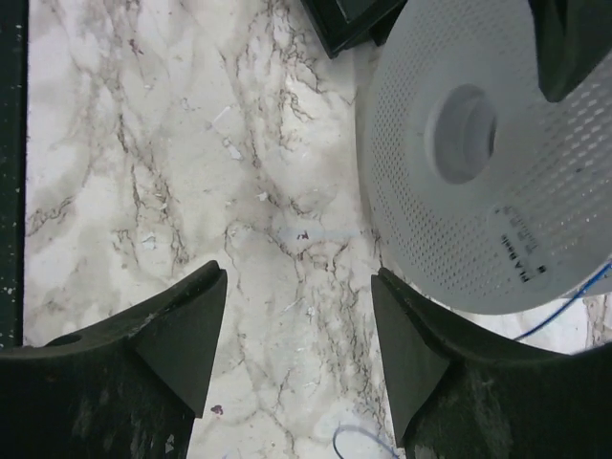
<question>What's the depth to the point at (407, 54)? A rough figure will do.</question>
<answer>approximately 25 cm</answer>
<question>What's the depth to the point at (140, 138)? A rough figure will do.</question>
<answer>approximately 29 cm</answer>
<question>What's the depth to the point at (184, 108)? A rough figure will do.</question>
<answer>approximately 30 cm</answer>
<question>What's the depth to the point at (176, 14)? A rough figure will do.</question>
<answer>approximately 30 cm</answer>
